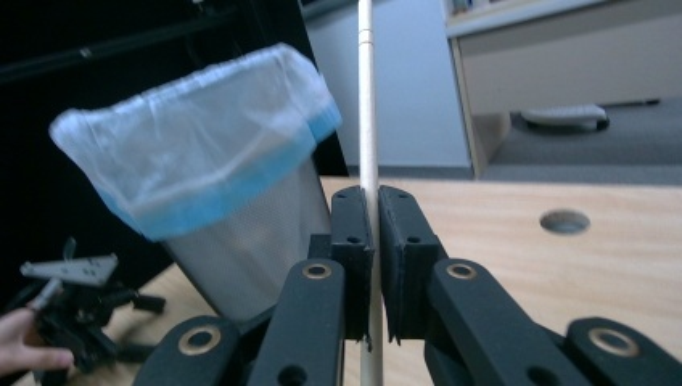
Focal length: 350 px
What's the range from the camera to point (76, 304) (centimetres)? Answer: 39.3 cm
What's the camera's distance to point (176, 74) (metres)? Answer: 1.393 m
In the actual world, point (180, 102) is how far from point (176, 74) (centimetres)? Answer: 130.8 cm
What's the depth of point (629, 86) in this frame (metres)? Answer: 1.186 m
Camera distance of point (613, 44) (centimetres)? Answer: 114.8 cm
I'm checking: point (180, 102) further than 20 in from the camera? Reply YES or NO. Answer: NO
